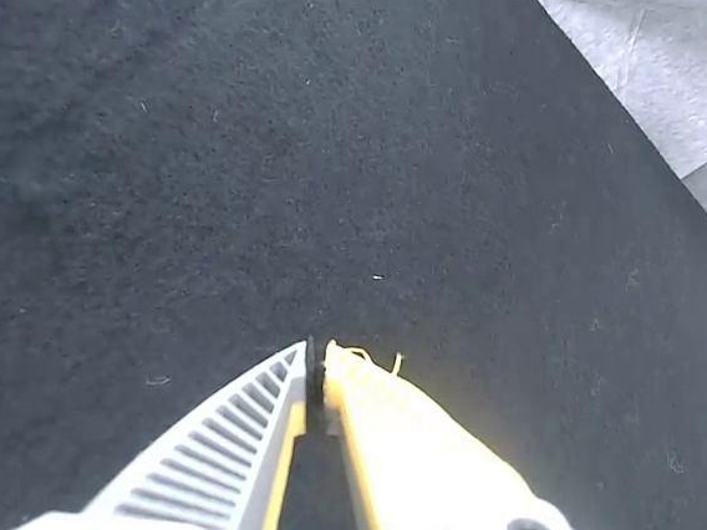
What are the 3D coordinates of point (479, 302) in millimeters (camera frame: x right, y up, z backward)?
(55, -16, -247)

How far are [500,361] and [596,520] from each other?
85mm

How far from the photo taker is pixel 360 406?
0.11 m

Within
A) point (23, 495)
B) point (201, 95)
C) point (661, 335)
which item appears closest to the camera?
point (23, 495)

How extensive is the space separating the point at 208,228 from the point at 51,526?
11.9 centimetres

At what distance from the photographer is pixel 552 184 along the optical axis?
29.6cm

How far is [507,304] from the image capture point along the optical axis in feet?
0.84

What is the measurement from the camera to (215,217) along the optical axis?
18.6cm

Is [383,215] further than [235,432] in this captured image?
Yes

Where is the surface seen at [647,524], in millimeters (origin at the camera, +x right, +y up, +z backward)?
(141, -125, -276)

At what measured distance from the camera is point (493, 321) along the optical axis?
248mm

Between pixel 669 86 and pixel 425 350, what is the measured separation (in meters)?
0.27

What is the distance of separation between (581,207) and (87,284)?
250mm

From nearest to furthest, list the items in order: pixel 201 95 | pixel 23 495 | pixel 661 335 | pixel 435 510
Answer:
pixel 435 510 → pixel 23 495 → pixel 201 95 → pixel 661 335

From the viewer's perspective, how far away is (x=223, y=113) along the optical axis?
196 millimetres

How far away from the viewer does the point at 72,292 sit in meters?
0.16

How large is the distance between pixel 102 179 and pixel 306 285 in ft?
0.24

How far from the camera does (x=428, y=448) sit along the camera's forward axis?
98mm

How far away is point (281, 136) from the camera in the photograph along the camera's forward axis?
20.8 cm

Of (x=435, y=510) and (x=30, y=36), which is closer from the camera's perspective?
(x=435, y=510)

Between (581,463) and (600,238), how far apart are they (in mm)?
120

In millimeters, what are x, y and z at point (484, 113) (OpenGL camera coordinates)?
(65, 75, -279)

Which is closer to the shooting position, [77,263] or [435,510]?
[435,510]
